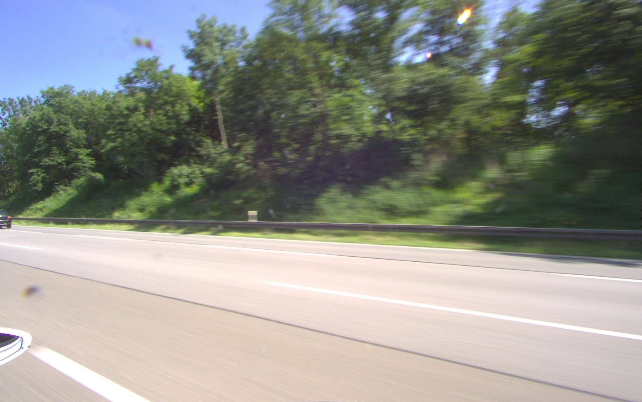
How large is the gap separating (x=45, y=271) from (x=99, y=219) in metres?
22.8

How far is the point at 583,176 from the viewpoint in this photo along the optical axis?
51.1ft

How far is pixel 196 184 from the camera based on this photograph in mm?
31322

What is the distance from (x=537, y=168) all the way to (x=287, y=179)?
16368mm

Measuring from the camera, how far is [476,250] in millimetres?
11704

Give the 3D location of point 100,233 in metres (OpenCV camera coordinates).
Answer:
(-13.65, 1.55, 20.27)

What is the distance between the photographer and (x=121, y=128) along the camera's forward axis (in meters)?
33.9

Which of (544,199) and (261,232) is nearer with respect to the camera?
(544,199)

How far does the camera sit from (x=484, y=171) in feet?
62.8

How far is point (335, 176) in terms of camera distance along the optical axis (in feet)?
75.6

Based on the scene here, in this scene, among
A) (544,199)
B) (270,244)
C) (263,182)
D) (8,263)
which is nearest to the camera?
(8,263)

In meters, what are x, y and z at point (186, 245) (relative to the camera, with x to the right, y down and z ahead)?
(-5.58, 1.51, 13.57)

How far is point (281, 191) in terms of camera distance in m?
24.4

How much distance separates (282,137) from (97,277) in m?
21.7

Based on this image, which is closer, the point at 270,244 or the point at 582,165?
the point at 270,244

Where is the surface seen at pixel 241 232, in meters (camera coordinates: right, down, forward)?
(-4.61, 1.41, 18.85)

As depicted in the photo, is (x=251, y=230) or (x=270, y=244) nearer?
(x=270, y=244)

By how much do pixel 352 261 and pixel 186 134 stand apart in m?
35.8

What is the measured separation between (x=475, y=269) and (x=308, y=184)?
16.6m

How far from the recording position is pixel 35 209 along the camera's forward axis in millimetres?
44145

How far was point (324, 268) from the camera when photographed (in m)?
8.27

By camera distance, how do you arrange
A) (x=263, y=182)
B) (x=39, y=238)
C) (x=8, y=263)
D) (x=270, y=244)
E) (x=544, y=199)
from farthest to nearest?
(x=263, y=182) > (x=39, y=238) > (x=544, y=199) > (x=270, y=244) > (x=8, y=263)

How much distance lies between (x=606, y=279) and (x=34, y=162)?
61.0m
